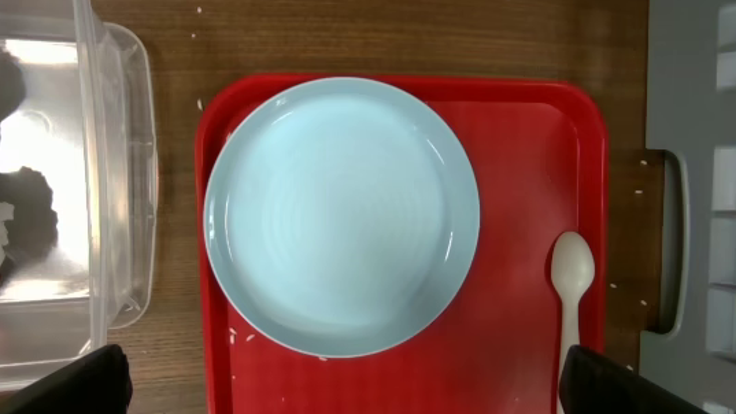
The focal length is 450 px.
Work out how far the white spoon seen at (572,305) is from the camera's viewpoint. In centimetres, please.

roughly 35.6 centimetres

Camera-to-pale blue plate seen at (341,217) range? In centimetres, please.

roughly 31.1 centimetres

Answer this for the image: the point at (81,63) closer to the camera than the point at (459,363)?

yes

Is the point at (350,379) in excess of 20 centimetres from the lens?

yes

Depth of the point at (403,144) from the viewer? In centimetres, please.

roughly 31.9 centimetres

If I'm looking through this camera, how far away is the point at (311,125)? In centimetres, please.

roughly 30.1 centimetres

